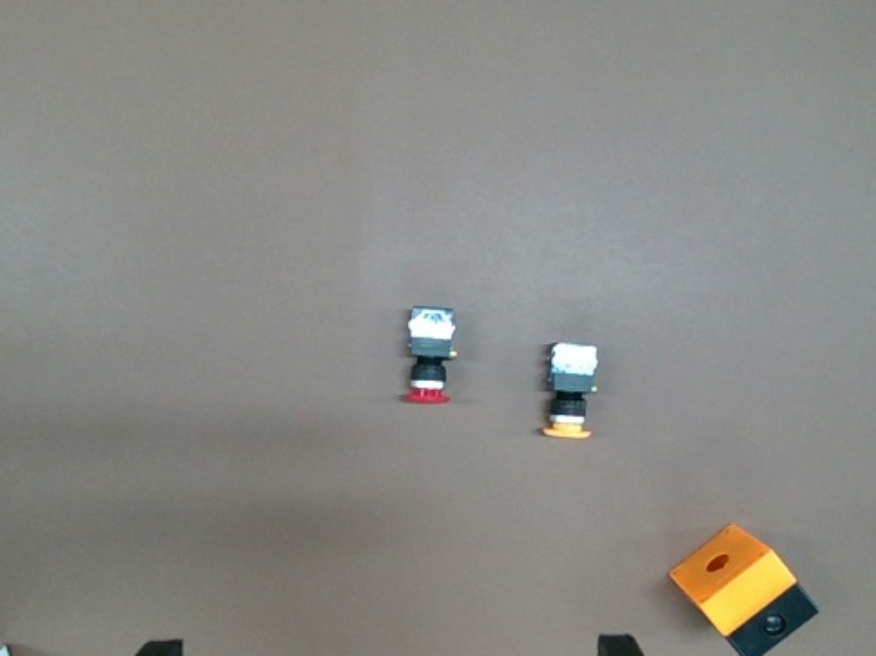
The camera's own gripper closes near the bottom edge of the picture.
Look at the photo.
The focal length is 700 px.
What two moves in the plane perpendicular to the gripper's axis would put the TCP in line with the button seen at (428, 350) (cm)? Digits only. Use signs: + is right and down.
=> 0.8, -4.8
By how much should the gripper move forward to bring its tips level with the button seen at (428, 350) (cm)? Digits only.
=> 41.1
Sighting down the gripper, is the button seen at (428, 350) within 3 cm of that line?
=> no
